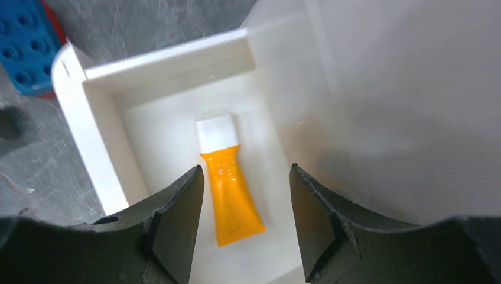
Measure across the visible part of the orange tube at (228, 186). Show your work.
True size ≈ 11.3 cm
Endpoints: (211, 118), (242, 239)
Size in pixels = sqrt((242 - 211)^2 + (239 - 118)^2) = 125 px
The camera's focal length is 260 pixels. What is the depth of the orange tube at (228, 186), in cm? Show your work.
Distance from the camera = focal length * true size / size in pixels = 260 * 11.3 / 125 = 23.5 cm
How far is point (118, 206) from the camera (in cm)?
14.8
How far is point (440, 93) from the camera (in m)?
0.061
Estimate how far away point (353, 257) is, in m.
0.060
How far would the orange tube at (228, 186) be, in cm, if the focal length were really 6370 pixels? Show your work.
Distance from the camera = focal length * true size / size in pixels = 6370 * 11.3 / 125 = 575.8 cm
